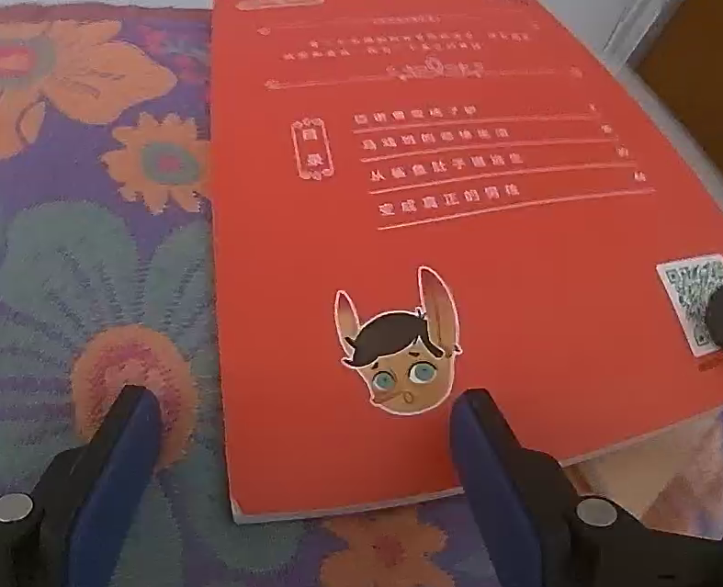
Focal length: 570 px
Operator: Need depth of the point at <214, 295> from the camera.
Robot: 14.2 cm.
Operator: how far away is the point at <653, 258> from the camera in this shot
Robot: 14.9 cm.
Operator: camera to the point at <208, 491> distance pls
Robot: 11.4 cm.
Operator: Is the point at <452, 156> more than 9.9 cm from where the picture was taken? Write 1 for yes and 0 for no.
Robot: 1
